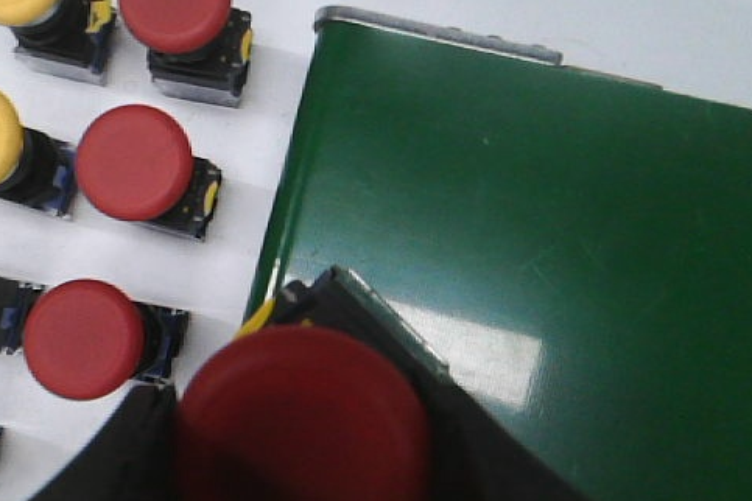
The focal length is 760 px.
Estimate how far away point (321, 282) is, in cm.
16.0
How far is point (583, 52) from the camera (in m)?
0.319
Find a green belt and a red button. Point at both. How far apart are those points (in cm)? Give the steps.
Green belt: pixel (539, 266), depth ≈ 24.2 cm
Red button: pixel (304, 459), depth ≈ 10.7 cm
Gap in the image plane ≈ 8.1 cm
Depth gap = 24.2 − 10.7 = 13.5 cm
Total distance = √(gap in the image plane² + depth gap²) = √(8.1² + 13.5²) = 15.7 cm
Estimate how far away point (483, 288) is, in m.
0.242
